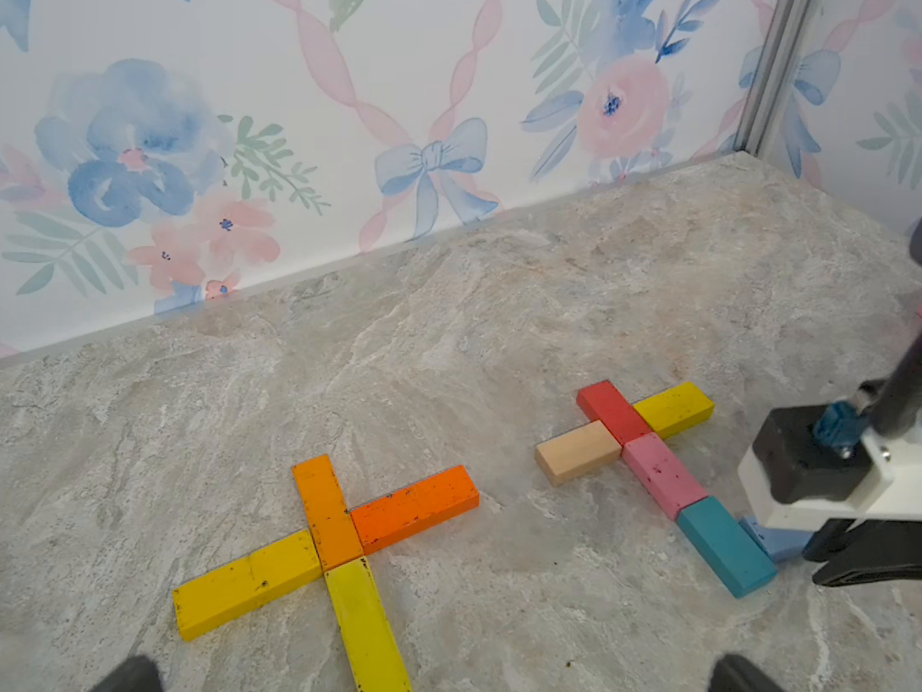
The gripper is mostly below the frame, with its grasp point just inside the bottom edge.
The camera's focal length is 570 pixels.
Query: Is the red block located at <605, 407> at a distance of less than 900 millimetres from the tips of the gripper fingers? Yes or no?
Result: Yes
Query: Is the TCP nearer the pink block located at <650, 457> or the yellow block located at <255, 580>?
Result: The yellow block
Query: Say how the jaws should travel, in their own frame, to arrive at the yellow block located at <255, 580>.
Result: Left: 117 millimetres / down: 198 millimetres / forward: 201 millimetres
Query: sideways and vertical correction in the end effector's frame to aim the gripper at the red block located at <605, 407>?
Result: Right: 135 millimetres / down: 158 millimetres
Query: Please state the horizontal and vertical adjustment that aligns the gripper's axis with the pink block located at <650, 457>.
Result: Right: 158 millimetres / down: 170 millimetres
